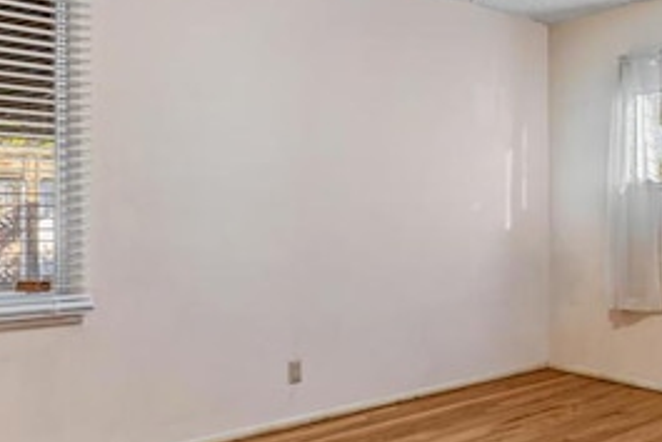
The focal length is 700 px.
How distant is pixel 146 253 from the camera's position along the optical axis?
3.43 metres

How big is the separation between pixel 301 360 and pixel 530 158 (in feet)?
7.11

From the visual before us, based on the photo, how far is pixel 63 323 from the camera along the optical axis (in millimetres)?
3263

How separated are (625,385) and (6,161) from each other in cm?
361

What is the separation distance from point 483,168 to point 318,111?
1.28 m

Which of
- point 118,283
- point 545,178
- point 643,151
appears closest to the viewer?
point 118,283

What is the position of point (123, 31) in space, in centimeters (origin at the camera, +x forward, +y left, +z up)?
(337, 88, 85)

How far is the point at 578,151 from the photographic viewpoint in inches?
183

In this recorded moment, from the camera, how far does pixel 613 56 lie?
4.39 m

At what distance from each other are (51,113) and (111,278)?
74 cm

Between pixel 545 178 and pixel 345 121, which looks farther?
pixel 545 178

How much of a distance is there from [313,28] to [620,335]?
2.72 m

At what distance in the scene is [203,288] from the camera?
358cm

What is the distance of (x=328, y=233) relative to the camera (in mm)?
3923

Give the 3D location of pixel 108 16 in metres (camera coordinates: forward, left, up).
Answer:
(3.34, 0.94, 0.90)

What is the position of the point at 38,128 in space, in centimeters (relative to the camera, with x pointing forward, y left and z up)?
(323, 117, 39)

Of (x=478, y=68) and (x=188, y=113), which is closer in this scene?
(x=188, y=113)

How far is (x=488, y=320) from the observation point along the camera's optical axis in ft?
15.0

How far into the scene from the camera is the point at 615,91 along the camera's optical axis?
4.32 meters

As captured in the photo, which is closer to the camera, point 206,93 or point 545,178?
point 206,93

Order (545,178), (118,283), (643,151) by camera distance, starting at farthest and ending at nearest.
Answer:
(545,178) → (643,151) → (118,283)

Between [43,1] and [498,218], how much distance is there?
284cm

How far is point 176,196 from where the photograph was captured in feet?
11.5
